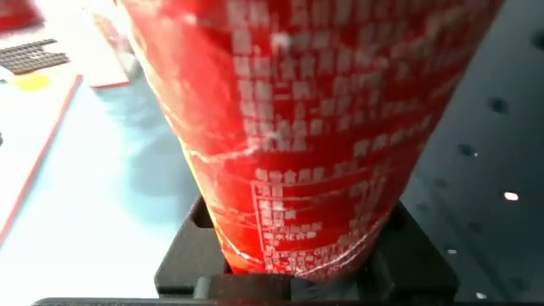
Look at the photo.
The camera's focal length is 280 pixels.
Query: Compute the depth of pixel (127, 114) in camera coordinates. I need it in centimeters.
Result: 31.5
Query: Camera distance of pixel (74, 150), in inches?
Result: 11.1
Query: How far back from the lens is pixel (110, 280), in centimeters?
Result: 19.5
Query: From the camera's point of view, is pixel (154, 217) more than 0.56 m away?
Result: nope
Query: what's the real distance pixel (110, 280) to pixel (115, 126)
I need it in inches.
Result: 6.7
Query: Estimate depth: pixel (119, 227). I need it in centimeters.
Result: 22.2
